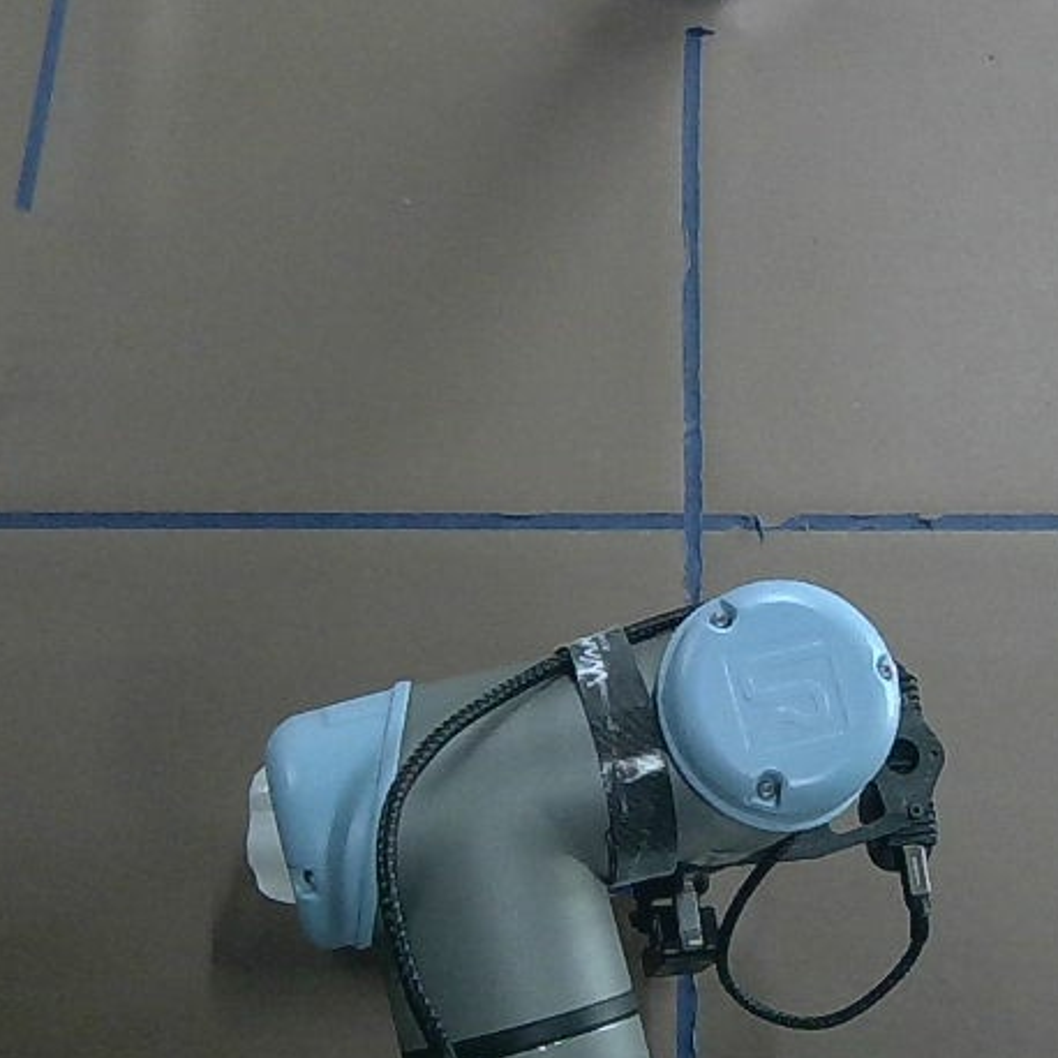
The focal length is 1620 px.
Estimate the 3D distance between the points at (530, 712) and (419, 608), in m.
0.410
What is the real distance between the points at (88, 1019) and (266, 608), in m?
0.234
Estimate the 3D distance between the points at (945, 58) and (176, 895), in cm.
68.7
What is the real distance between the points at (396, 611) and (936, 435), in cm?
31.9
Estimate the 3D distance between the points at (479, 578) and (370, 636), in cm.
6.7
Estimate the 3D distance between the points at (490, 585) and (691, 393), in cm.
16.4
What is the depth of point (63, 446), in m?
0.909
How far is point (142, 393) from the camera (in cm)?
92.5
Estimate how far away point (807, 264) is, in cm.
96.1
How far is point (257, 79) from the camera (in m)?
1.003
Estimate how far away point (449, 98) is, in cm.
99.8
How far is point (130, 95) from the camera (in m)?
0.989
